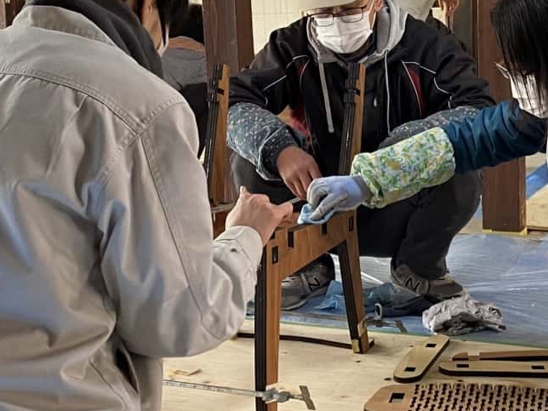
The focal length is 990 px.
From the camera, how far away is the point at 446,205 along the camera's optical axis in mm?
2726

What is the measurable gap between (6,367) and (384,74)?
1.84m

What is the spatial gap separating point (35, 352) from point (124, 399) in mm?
137

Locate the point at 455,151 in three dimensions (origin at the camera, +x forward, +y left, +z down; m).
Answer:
(2.34, -0.44, -0.13)

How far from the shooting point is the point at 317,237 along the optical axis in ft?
7.60

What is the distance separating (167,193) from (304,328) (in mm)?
1677

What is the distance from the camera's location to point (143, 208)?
3.70 ft

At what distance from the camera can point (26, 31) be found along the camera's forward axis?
1.17 m

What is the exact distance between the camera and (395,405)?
215 cm

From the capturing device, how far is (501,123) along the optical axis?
229 centimetres

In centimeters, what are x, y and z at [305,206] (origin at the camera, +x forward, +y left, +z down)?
(235, -7, 0)

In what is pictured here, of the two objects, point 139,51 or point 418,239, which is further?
point 418,239

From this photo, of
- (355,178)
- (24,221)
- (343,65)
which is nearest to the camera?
(24,221)

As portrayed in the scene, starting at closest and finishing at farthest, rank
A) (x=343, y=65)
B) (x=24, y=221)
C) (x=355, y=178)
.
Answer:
(x=24, y=221), (x=355, y=178), (x=343, y=65)

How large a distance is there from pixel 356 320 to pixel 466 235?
1.32 meters

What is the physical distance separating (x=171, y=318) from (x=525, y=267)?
2.28m

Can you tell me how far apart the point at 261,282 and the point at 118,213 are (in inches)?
38.0

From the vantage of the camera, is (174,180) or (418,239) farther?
(418,239)

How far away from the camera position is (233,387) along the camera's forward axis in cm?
237

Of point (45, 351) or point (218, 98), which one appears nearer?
point (45, 351)

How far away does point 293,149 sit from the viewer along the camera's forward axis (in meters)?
2.65

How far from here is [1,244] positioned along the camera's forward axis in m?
1.10

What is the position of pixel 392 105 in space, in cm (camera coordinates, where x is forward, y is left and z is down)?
(279, -34, -28)
